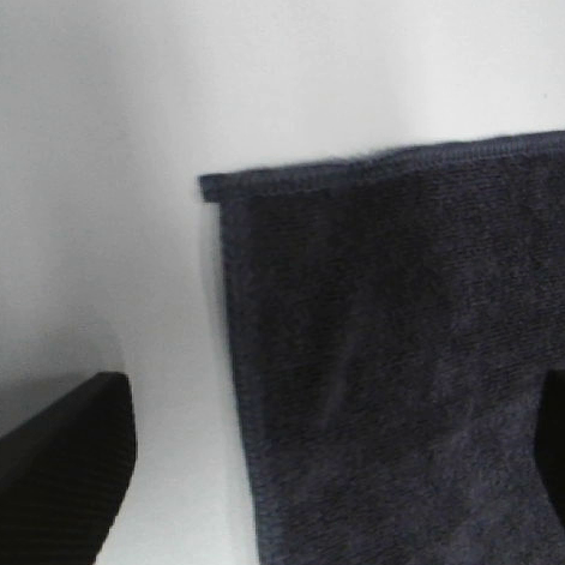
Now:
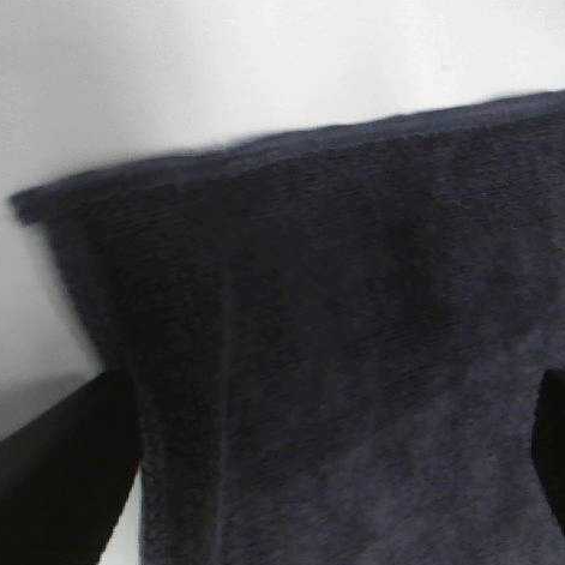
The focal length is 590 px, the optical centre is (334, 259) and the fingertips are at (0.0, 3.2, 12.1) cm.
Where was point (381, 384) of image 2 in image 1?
[480, 377]
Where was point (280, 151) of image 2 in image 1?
[412, 163]
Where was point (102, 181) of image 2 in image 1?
[275, 179]
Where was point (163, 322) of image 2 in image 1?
[311, 307]
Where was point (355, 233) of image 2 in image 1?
[467, 239]
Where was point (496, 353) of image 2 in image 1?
out of view
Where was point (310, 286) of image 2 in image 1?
[428, 284]
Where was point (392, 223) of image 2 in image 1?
[497, 233]
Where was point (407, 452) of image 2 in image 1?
[498, 440]
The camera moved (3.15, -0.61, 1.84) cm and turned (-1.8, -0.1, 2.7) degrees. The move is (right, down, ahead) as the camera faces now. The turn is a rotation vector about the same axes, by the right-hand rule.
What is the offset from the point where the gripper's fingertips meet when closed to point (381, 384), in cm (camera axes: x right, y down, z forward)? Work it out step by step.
Same point in image 1: (480, 377)
Lens distortion: small
Without the rotation = (480, 377) rotated by (1.8, 0.1, -2.7) degrees = (485, 351)
Shift in x = 485 - 381 = 104 px
Pixels from centre = 485 - 334 = 151 px
Depth = (focal length · move right - pixels from centre · move ahead) / shift = (590 · 3.15 - 151 · 1.84) / 104 = (1858.5 - 277.84) / 104 = 1580.66 / 104 = 15.2 cm
Right of the camera = (x - centre x) · depth / focal length = (381 - 334) · 15.2 / 590 = 1.2 cm
Down from the camera = (y - centre y) · depth / focal length = (384 - 259) · 15.2 / 590 = 3.2 cm
From the fingertips = (right, down, depth) - fingertips = (1.2, 3.2, 15.2) - (0.0, 3.2, 12.1) = (1.2, 0.0, 3.1) cm
Would the fingertips close on that exact spot? no
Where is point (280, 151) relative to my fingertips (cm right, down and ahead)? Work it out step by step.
Same point in image 1: (412, 163)
Lens distortion: small
Without the rotation = (412, 163) rotated by (1.8, 0.1, -2.7) degrees = (408, 140)
Shift in x = 408 - 280 = 128 px
Pixels from centre = 408 - 334 = 74 px
Depth = (focal length · move right - pixels from centre · move ahead) / shift = (590 · 3.15 - 74 · 1.84) / 128 = (1858.5 - 136.16) / 128 = 1722.34 / 128 = 13.5 cm
Right of the camera = (x - centre x) · depth / focal length = (280 - 334) · 13.5 / 590 = -1.2 cm
Down from the camera = (y - centre y) · depth / focal length = (151 - 259) · 13.5 / 590 = -2.5 cm
From the fingertips = (right, down, depth) - fingertips = (-1.2, -2.5, 13.5) - (0.0, 3.2, 12.1) = (-1.2, -5.7, 1.4) cm
Would the fingertips close on that exact spot? no
